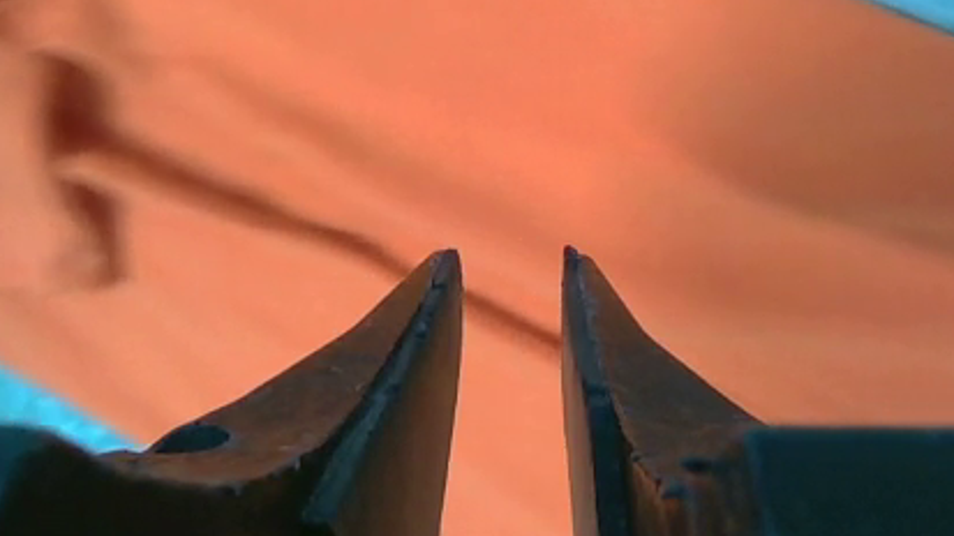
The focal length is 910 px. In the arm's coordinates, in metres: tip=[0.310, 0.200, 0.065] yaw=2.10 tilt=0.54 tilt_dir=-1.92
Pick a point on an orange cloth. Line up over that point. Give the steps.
Orange cloth: pixel (169, 40)
Spot straight below the gripper: (610, 140)
Gap right in the image ≈ -0.114 m
Gap up in the image ≈ 0.010 m
Image right, in the arm's axes = (cos(yaw), sin(yaw)) = (cos(2.10), sin(2.10)) = (-0.505, 0.863)
Image up, in the arm's axes = (-sin(yaw), cos(yaw)) = (-0.863, -0.505)
Move = gap right · image right + gap up · image up = -0.114 · (-0.505, 0.863) + 0.010 · (-0.863, -0.505) = (0.049, -0.103) m
Goal = tip + move = (0.310, 0.200) + (0.049, -0.103) = (0.359, 0.097) m
Length of the move = √(0.049² + (-0.103)²) = 0.114 m
Lined up before moving (within 0.02 m)? 0.114 ≥ 0.02, so no
